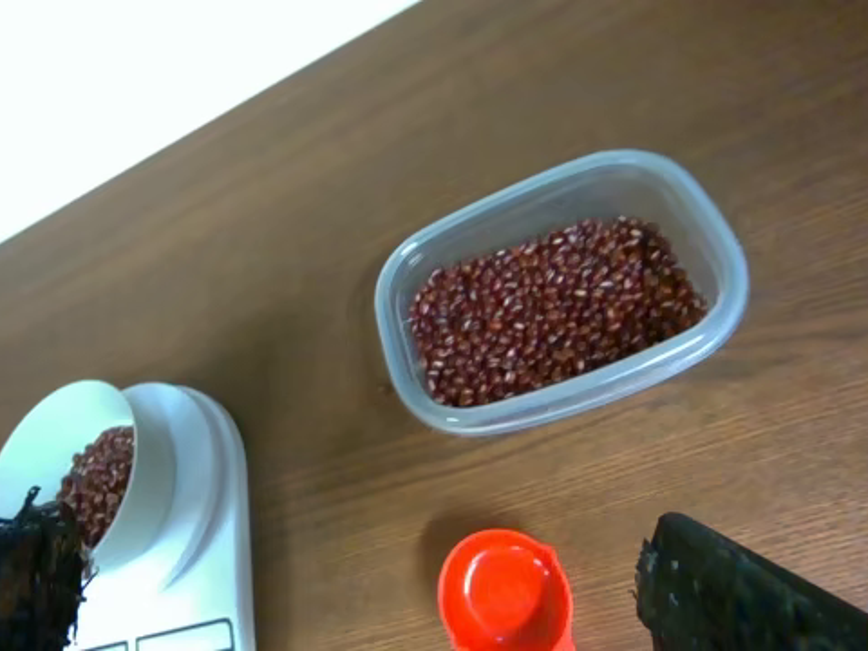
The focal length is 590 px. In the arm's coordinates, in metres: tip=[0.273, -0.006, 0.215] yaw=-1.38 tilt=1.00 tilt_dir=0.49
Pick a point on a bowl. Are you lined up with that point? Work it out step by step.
Bowl: at (624, 181)
Going straight down, the gripper lands at: (561, 612)
Error right in the image ≈ 0.065 m
Error up in the image ≈ 0.188 m
Image right, in the arm's axes = (cos(yaw), sin(yaw)) = (cos(-1.38), sin(-1.38)) = (0.190, -0.982)
Image up, in the arm's axes = (-sin(yaw), cos(yaw)) = (0.982, 0.190)
Move = error right * image right + error up * image up = 0.065 * (0.190, -0.982) + 0.188 * (0.982, 0.190) = (0.197, -0.028) m
New position = tip + move = (0.273, -0.006) + (0.197, -0.028) = (0.470, -0.034) m
Length of the move = sqrt(0.197^2 + (-0.028)^2) = 0.199 m
Lined up (within 0.02 m)? 0.199 >= 0.02, so no
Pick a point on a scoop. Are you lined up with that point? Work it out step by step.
Scoop: at (505, 590)
Going straight down, the gripper lands at: (561, 612)
Error right in the image ≈ -0.026 m
Error up in the image ≈ 0.010 m
Image right, in the arm's axes = (cos(yaw), sin(yaw)) = (cos(-1.38), sin(-1.38)) = (0.190, -0.982)
Image up, in the arm's axes = (-sin(yaw), cos(yaw)) = (0.982, 0.190)
Move = error right * image right + error up * image up = -0.026 * (0.190, -0.982) + 0.010 * (0.982, 0.190) = (0.005, 0.027) m
New position = tip + move = (0.273, -0.006) + (0.005, 0.027) = (0.278, 0.021) m
Length of the move = sqrt(0.005^2 + 0.027^2) = 0.027 m
Lined up (within 0.02 m)? 0.027 >= 0.02, so no
